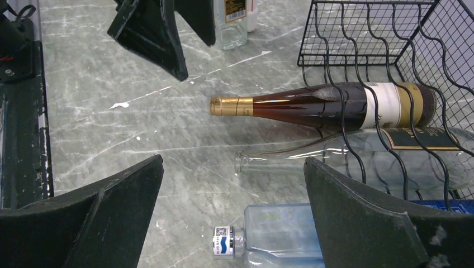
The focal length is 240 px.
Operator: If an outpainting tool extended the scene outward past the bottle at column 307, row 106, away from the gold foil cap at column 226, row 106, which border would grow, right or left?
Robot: Right
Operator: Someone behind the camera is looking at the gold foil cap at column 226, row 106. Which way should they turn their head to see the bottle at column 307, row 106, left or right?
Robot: Right
